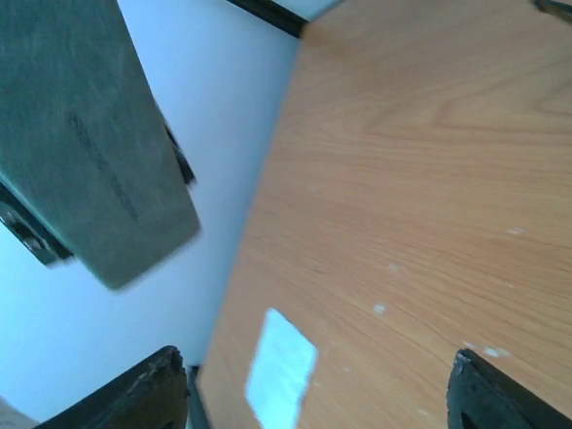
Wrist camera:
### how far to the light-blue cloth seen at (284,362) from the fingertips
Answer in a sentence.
The Euclidean distance from the gripper fingertips to the light-blue cloth seen at (284,362) is 15.4 in.

